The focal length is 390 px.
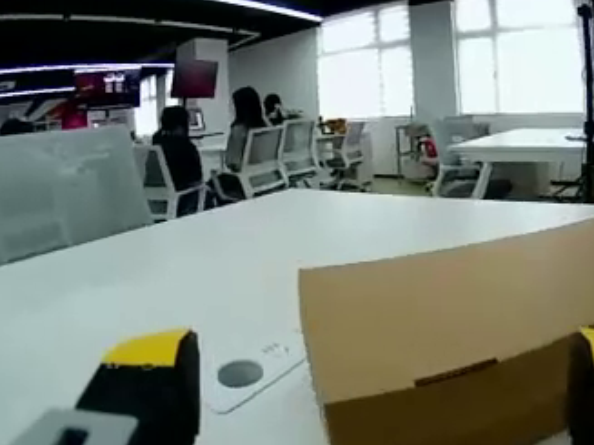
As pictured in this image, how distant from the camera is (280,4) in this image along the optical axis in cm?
441.3

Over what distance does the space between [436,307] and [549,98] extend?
468.0 cm

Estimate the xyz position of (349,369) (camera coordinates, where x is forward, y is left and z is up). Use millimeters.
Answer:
(166, -21, -68)

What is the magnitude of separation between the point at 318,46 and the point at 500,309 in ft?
19.074

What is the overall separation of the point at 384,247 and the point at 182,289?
0.307 m

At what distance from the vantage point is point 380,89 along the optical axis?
496.9 centimetres

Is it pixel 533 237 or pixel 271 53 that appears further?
pixel 271 53

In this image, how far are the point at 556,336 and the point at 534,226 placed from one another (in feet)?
1.691

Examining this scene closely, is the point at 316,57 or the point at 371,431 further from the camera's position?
the point at 316,57

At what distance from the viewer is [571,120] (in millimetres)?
3501

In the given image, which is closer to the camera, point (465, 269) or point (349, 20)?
point (465, 269)

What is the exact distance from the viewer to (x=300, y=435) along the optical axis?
238 mm

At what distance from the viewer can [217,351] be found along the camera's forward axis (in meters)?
0.351

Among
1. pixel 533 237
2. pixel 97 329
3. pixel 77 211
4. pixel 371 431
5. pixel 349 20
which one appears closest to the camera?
pixel 371 431

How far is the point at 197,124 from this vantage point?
351.0 cm

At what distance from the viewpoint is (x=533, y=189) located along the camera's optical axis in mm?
2484

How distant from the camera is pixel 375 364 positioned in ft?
0.549

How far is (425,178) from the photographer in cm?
454.2

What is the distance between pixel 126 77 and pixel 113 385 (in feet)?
11.007

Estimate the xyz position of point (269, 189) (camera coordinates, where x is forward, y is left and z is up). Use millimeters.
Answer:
(3116, 223, 261)

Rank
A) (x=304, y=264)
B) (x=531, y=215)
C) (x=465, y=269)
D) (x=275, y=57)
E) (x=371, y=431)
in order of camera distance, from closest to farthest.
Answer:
(x=371, y=431), (x=465, y=269), (x=304, y=264), (x=531, y=215), (x=275, y=57)

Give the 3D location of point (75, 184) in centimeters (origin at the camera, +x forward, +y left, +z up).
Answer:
(78.3, 52.2, 6.7)

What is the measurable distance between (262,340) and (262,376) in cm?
5.9
